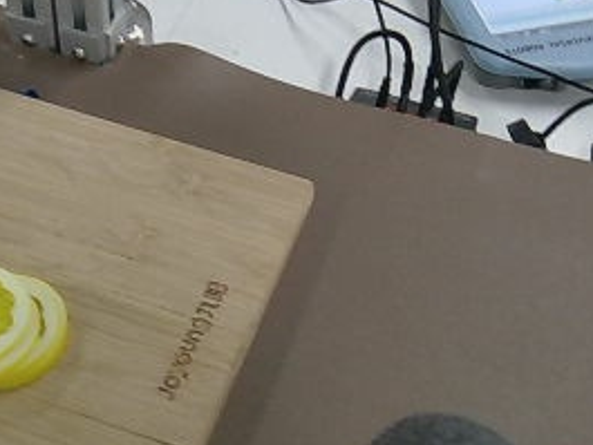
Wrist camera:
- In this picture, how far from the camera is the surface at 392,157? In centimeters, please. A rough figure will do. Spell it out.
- sixty centimetres
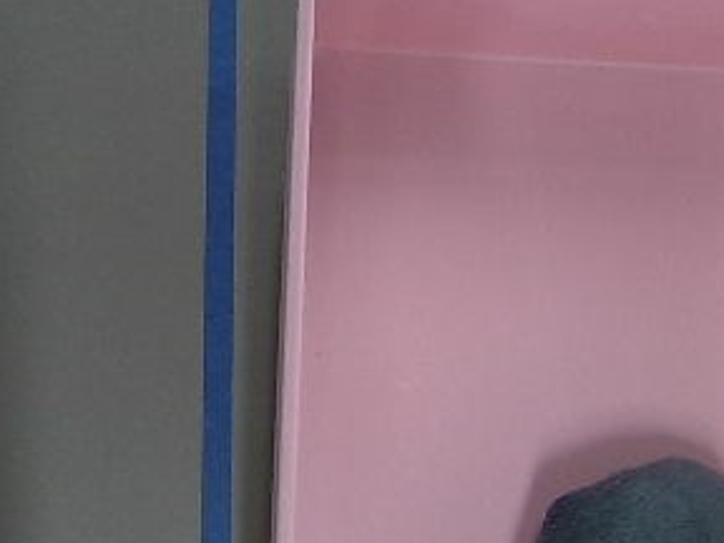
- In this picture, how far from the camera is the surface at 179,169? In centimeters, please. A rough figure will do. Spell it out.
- forty centimetres
